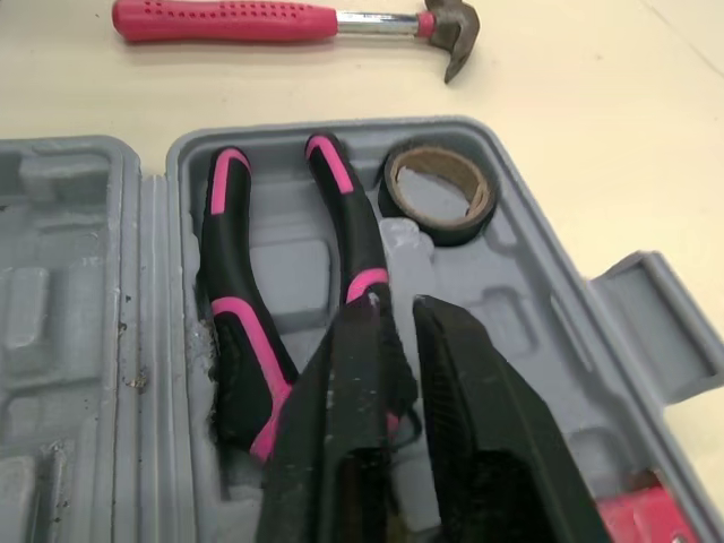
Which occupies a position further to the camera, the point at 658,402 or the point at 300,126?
the point at 300,126

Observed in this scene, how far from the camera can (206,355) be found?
0.111 metres

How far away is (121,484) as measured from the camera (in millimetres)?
89

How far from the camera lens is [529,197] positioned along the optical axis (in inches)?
5.88

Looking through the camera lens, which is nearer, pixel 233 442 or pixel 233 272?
pixel 233 442

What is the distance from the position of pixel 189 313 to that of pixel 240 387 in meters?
0.026

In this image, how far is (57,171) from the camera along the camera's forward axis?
134mm

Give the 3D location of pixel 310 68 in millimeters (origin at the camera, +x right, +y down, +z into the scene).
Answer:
(-23, -96, 205)

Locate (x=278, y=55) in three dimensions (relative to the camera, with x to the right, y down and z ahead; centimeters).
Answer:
(-3.9, -10.3, 20.8)

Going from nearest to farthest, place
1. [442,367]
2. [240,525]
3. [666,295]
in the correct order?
[442,367] → [240,525] → [666,295]

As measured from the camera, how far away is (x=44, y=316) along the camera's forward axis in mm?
117

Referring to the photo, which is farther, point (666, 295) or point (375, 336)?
point (666, 295)

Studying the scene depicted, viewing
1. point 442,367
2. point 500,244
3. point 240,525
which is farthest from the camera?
point 500,244

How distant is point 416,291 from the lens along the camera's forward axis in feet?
0.426

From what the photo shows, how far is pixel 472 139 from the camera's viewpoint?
16.5cm

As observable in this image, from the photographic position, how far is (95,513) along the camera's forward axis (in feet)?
0.280

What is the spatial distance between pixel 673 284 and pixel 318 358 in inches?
4.02

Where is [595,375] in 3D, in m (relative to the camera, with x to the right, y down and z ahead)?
(0.066, 0.029, 0.123)

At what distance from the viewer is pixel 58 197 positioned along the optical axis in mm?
137

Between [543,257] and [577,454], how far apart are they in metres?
0.059

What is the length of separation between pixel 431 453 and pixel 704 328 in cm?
8.3

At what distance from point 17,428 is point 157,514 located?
0.144 ft

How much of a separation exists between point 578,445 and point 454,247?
0.225 feet
